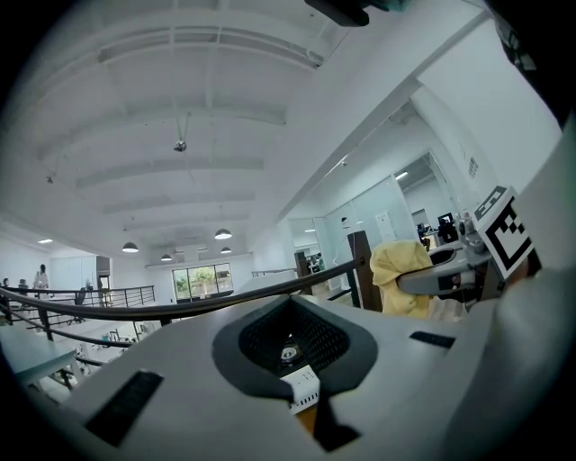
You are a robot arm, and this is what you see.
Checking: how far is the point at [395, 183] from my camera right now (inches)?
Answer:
88.7 in
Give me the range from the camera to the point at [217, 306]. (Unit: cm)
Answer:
63.5 cm
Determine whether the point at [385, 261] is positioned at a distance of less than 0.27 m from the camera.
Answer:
Yes
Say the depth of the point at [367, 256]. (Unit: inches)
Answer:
47.7 in
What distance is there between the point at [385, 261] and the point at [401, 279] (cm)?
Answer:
3.7 cm
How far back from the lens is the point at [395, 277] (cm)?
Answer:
16.9 cm
